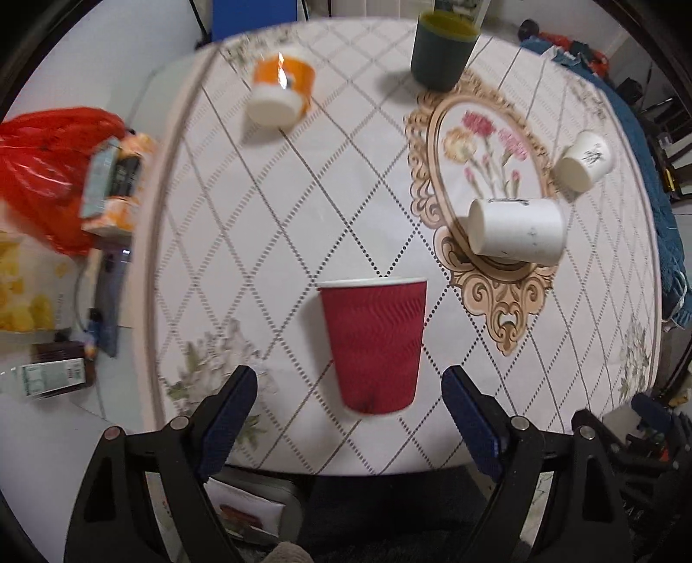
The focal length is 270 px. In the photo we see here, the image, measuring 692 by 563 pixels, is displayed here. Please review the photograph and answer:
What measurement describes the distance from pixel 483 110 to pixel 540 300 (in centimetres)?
25.9

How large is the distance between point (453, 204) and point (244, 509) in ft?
2.662

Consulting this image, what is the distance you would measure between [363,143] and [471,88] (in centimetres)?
20.2

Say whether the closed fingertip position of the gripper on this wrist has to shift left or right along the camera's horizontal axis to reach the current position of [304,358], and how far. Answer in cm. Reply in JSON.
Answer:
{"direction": "left", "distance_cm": 4.2}

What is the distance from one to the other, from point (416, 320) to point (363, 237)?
10.8cm

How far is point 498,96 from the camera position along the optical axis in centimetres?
26.1

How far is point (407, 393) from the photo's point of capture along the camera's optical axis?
197mm

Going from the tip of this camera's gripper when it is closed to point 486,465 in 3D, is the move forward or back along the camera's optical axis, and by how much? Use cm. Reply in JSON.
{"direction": "back", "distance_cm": 6.6}

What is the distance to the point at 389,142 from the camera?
262 millimetres

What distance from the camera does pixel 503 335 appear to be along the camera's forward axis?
24.8cm

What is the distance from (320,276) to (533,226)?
0.209m

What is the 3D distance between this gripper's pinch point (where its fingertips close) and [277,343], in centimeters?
14.5

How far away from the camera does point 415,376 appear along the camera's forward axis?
202 mm

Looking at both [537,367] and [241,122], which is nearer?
[537,367]

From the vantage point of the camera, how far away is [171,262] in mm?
266

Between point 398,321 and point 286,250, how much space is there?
0.458 ft

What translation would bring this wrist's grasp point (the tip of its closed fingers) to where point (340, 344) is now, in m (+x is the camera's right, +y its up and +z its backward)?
(-0.005, -0.002, -0.064)

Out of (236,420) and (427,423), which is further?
(427,423)

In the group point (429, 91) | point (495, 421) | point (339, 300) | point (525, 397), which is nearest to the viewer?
point (495, 421)

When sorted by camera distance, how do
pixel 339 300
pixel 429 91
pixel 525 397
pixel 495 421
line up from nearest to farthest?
pixel 495 421 < pixel 339 300 < pixel 525 397 < pixel 429 91

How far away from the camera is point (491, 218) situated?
0.201 metres

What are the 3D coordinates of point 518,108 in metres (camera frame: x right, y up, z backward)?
(0.254, 0.276, -0.260)

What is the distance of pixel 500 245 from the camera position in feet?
0.680

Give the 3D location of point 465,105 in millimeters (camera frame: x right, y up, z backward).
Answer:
(157, 252, -262)

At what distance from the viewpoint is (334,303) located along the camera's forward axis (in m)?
0.188

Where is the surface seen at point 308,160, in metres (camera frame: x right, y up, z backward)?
(-0.043, 0.147, -0.264)

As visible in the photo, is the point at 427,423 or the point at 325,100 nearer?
the point at 427,423
